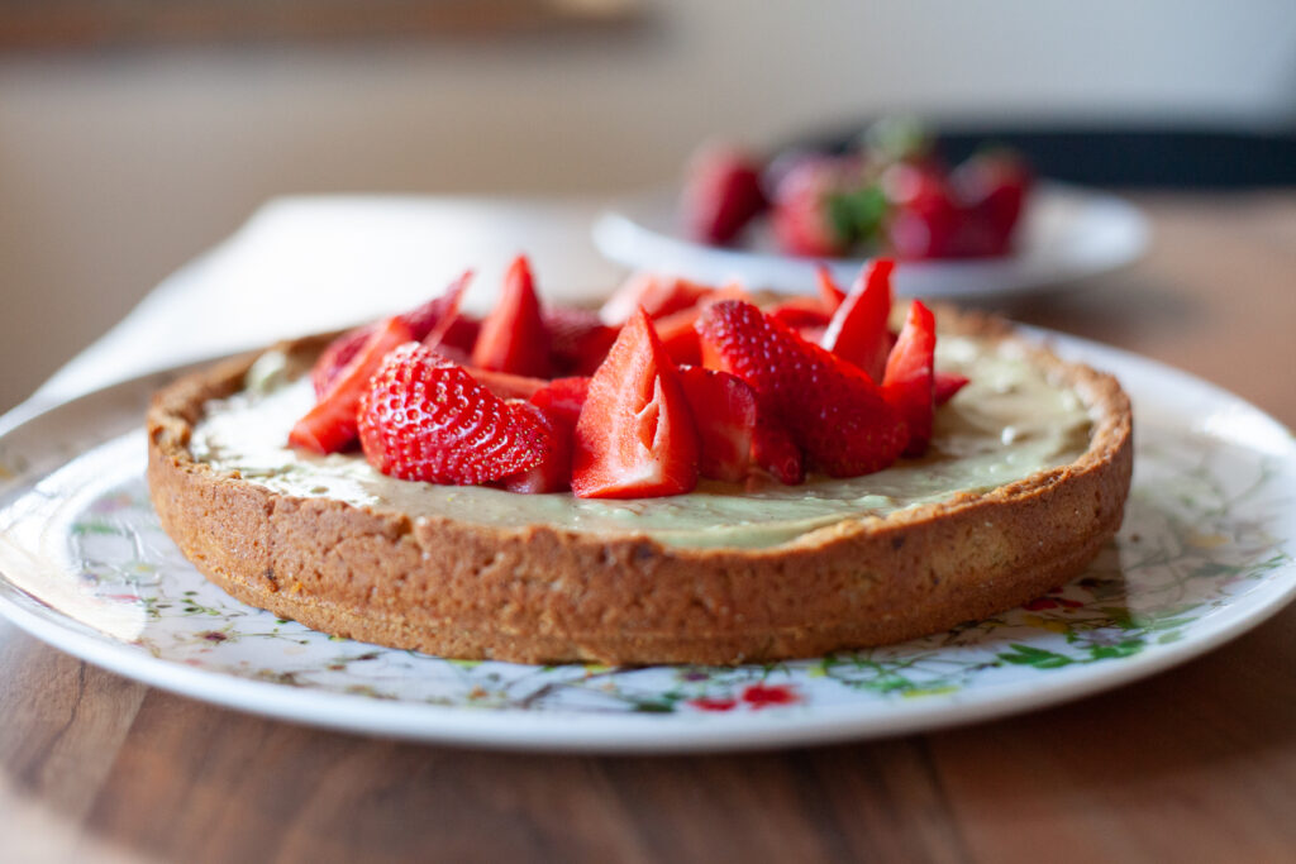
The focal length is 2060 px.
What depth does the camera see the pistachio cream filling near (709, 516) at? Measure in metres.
0.45 metres
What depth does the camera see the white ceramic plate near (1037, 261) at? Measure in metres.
0.81 metres
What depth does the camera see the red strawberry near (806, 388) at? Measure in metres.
0.48 metres
